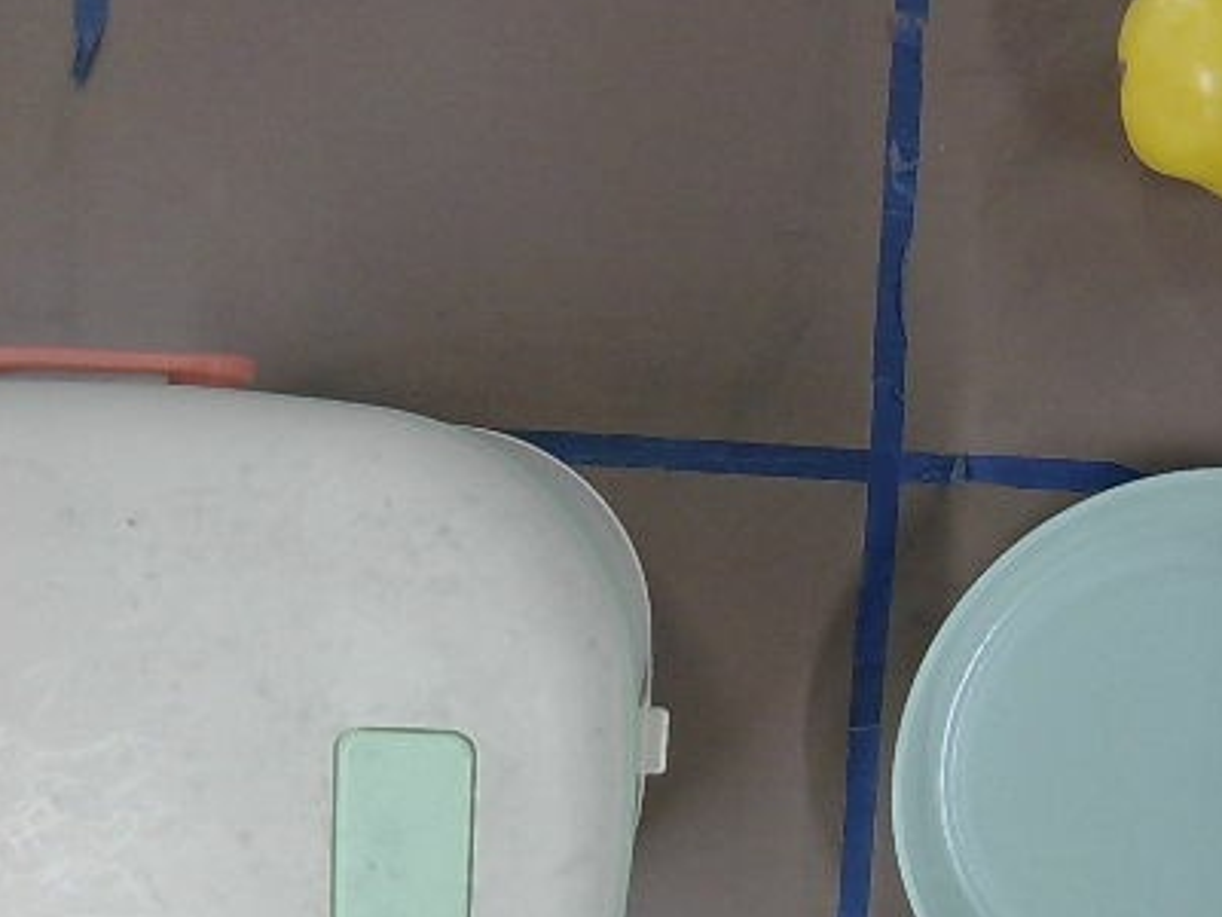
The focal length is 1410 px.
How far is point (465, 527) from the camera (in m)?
0.27
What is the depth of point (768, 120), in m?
0.42
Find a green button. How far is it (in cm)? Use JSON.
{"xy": [407, 784], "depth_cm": 26.8}
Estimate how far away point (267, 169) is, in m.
0.42
